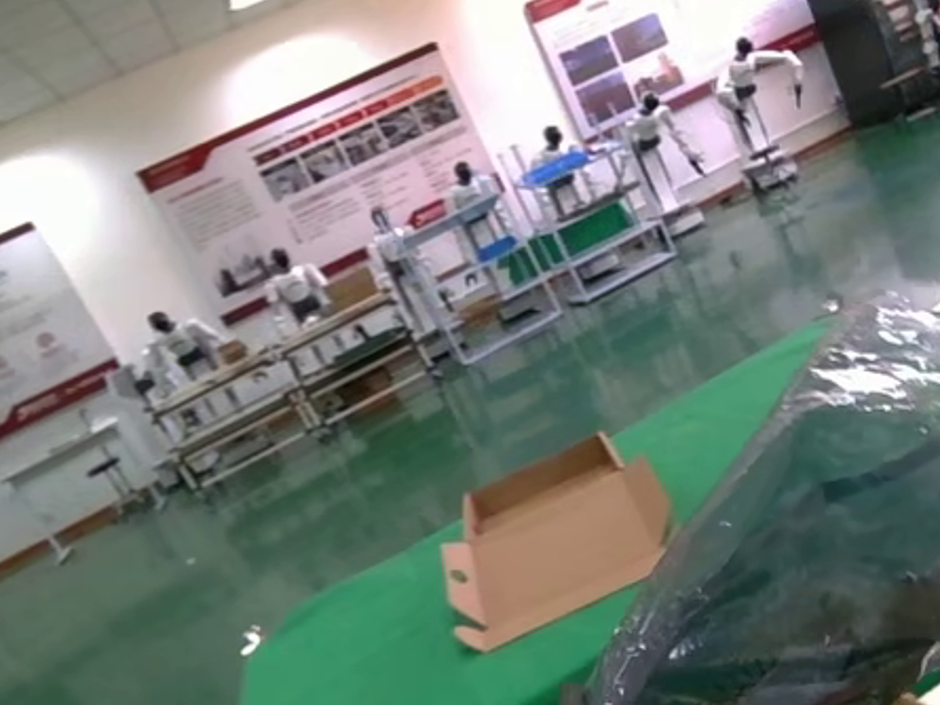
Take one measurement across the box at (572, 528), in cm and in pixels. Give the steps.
Physical size ≈ 29.5 cm
Endpoints: (446, 588), (660, 488)
Size in the image = sqrt((660 - 446)^2 + (588 - 488)^2) = 236 px
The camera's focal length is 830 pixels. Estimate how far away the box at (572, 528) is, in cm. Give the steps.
Distance from the camera = focal length * physical size / size in the image = 830 * 29.5 / 236 = 103.8 cm
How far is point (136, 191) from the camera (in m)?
7.466
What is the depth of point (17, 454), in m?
7.239
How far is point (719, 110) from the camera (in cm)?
855.9
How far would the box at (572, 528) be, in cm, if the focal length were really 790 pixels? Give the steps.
Distance from the camera = focal length * physical size / size in the image = 790 * 29.5 / 236 = 98.8 cm
